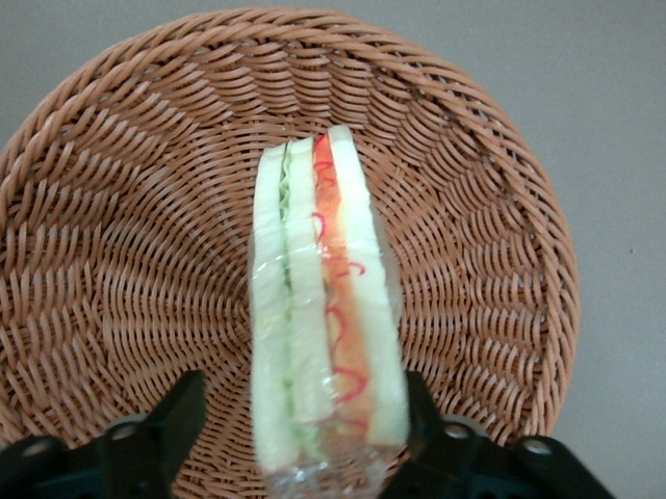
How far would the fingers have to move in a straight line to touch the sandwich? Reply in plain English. roughly 4.0 cm
